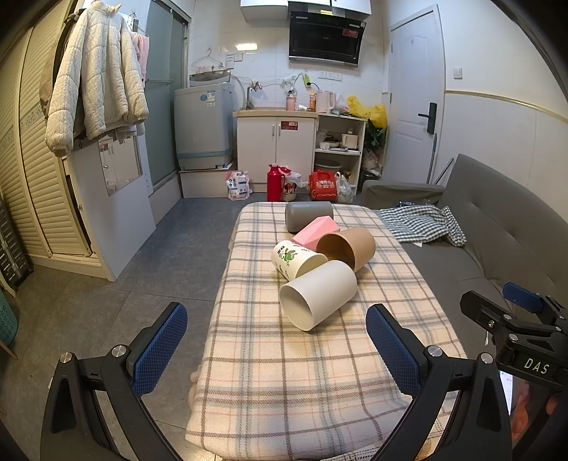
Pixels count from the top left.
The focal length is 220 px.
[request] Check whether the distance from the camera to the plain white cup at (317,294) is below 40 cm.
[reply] yes
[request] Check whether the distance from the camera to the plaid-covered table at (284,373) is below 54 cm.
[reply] yes
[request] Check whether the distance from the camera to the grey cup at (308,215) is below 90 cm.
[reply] yes
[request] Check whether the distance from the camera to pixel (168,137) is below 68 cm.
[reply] no
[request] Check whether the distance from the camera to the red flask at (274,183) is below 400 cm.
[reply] yes
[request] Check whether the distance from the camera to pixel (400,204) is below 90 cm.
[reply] no
